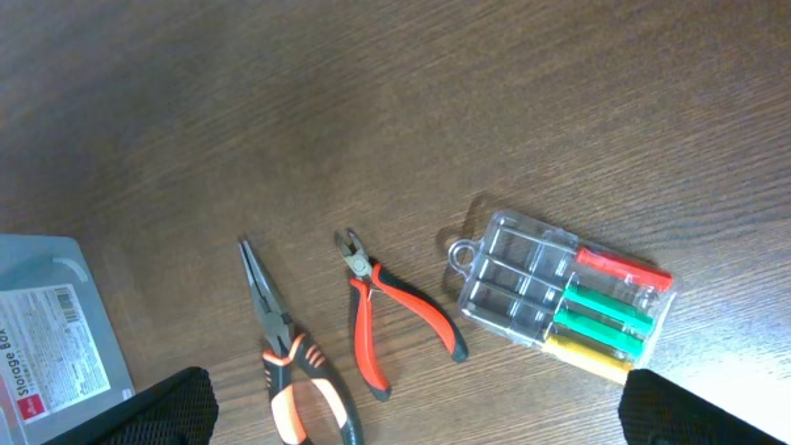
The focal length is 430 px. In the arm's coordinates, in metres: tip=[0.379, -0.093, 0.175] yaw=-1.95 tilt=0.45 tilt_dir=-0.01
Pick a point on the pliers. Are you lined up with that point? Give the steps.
Pliers: pixel (295, 349)
Spot straight below the gripper: (465, 288)
Offset right in the picture ~ -0.111 m
Offset up in the picture ~ -0.043 m
Picture right, in the arm's axes = (cos(yaw), sin(yaw)) = (cos(-1.95), sin(-1.95)) = (-0.370, -0.929)
Picture up, in the arm's axes = (-sin(yaw), cos(yaw)) = (0.929, -0.370)
Move = offset right * picture right + offset up * picture up = -0.111 * (-0.370, -0.929) + (-0.043) * (0.929, -0.370) = (0.001, 0.119) m
Goal = tip + move = (0.379, -0.093) + (0.001, 0.119) = (0.380, 0.026) m
Distance to move = sqrt(0.001**2 + 0.119**2) = 0.119 m
Lined up (within 0.02 m)? 0.119 >= 0.02, so no
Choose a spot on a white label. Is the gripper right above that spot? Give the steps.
White label: pixel (50, 362)
Spot straight below the gripper: (465, 288)
Offset right in the picture ~ -0.254 m
Offset up in the picture ~ -0.049 m
Picture right, in the arm's axes = (cos(yaw), sin(yaw)) = (cos(-1.95), sin(-1.95)) = (-0.370, -0.929)
Picture up, in the arm's axes = (-sin(yaw), cos(yaw)) = (0.929, -0.370)
Move = offset right * picture right + offset up * picture up = -0.254 * (-0.370, -0.929) + (-0.049) * (0.929, -0.370) = (0.048, 0.254) m
Goal = tip + move = (0.379, -0.093) + (0.048, 0.254) = (0.427, 0.161) m
Distance to move = sqrt(0.048**2 + 0.254**2) = 0.258 m
Lined up (within 0.02 m)? 0.258 >= 0.02, so no
